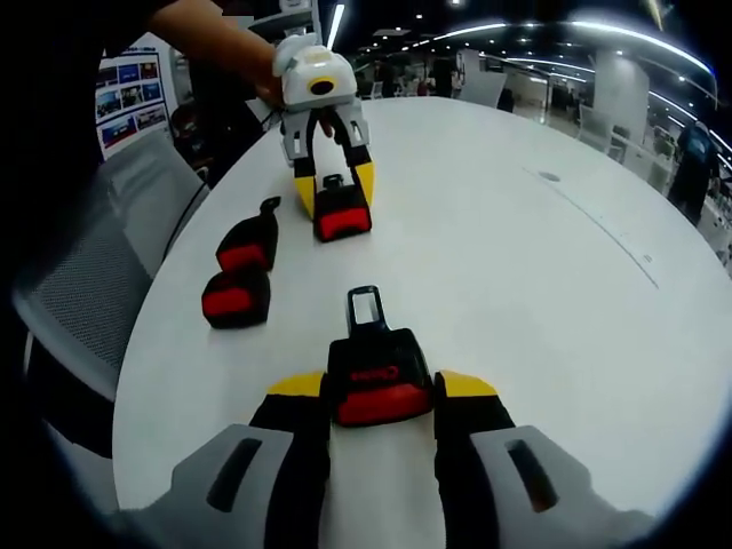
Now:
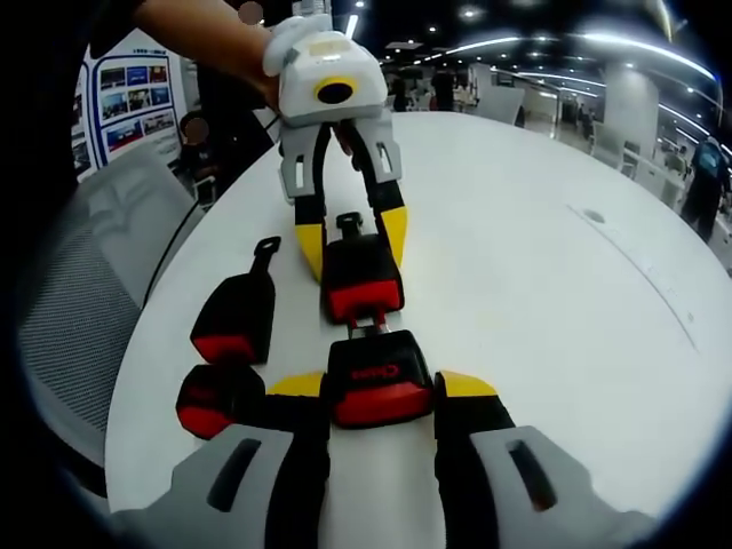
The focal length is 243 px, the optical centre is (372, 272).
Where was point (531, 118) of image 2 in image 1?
[521, 103]
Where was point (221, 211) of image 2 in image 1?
[226, 186]
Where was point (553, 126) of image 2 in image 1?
[542, 111]
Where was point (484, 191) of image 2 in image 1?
[450, 161]
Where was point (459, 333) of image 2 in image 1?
[413, 247]
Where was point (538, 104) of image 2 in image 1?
[528, 89]
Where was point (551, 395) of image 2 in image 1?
[489, 289]
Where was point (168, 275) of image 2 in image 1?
[184, 235]
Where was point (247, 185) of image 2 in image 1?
[247, 165]
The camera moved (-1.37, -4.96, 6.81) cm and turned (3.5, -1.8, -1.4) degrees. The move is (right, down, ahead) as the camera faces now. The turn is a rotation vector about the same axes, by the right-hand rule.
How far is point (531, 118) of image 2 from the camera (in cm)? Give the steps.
Same point in image 1: (521, 103)
Lens distortion: too large to triangulate
Depth ≈ 333.9 cm
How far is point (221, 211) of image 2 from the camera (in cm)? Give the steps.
Same point in image 1: (226, 186)
Lens distortion: too large to triangulate
Depth ≈ 37.1 cm
